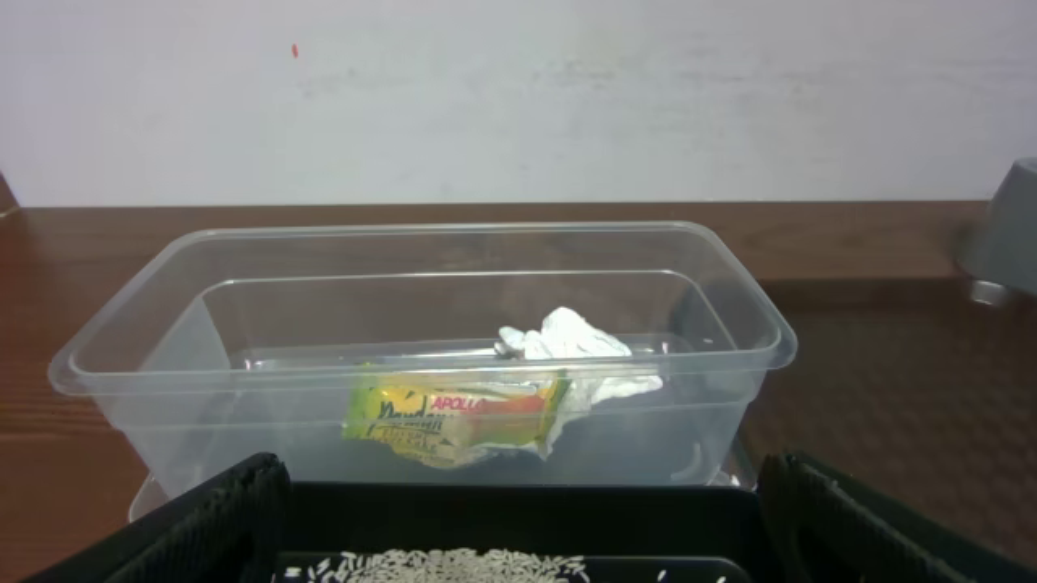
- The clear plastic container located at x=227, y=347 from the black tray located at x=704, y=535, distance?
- Roughly 30.1 centimeters in a straight line.
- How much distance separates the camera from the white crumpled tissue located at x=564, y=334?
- Looks like 33.3 centimeters.
